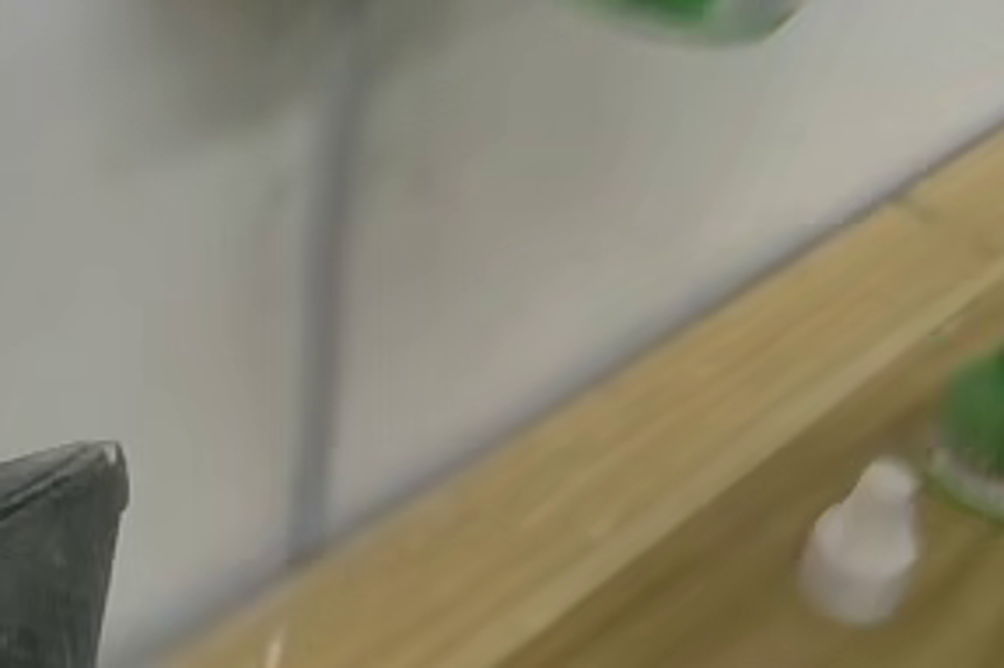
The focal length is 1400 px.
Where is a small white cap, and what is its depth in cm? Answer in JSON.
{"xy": [865, 547], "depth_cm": 35.8}
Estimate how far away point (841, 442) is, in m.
0.415
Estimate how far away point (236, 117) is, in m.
0.270
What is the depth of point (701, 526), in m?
0.382
